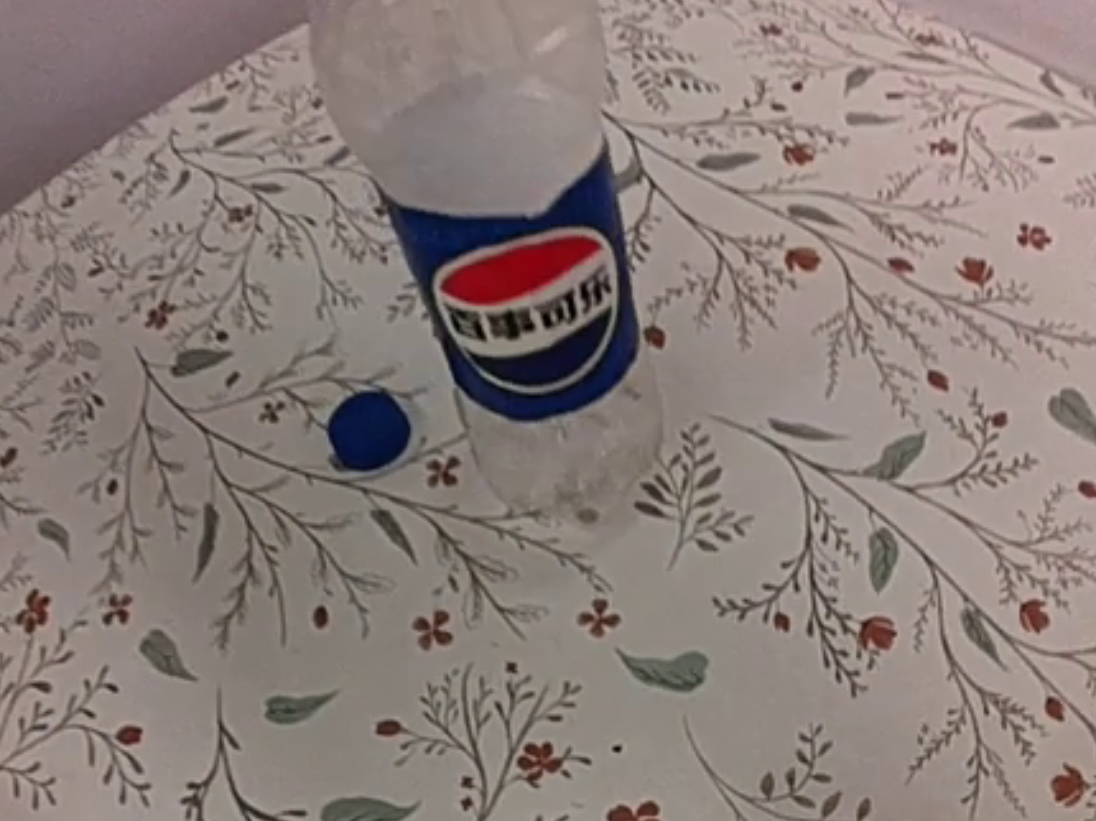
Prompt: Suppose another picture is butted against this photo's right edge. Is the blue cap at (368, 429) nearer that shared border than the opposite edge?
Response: no

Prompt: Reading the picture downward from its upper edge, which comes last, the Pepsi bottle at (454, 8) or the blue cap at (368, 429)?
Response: the blue cap

